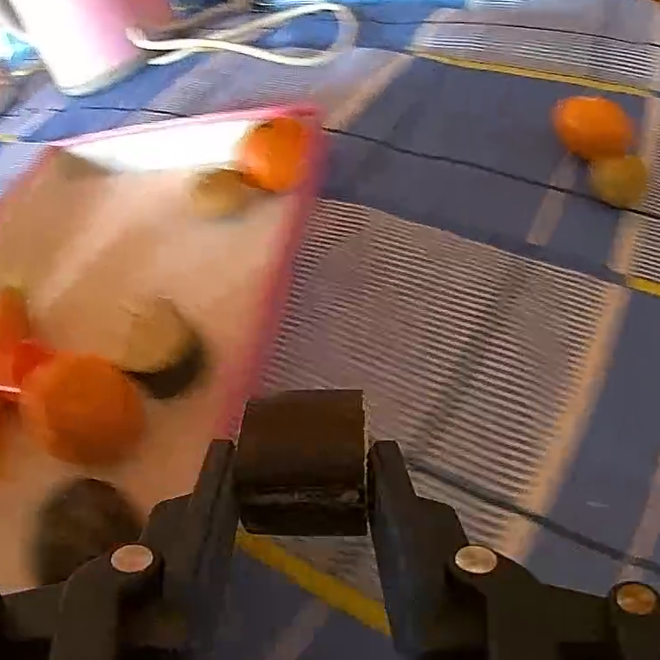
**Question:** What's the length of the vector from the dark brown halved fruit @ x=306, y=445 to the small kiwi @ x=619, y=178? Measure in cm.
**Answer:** Approx. 18.9 centimeters

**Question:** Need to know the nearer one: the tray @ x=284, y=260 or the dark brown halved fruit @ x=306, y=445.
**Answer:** The dark brown halved fruit

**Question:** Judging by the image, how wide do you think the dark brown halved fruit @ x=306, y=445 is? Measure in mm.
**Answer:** Approx. 28 millimeters

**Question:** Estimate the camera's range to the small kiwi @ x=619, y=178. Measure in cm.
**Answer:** Approx. 20.6 centimeters

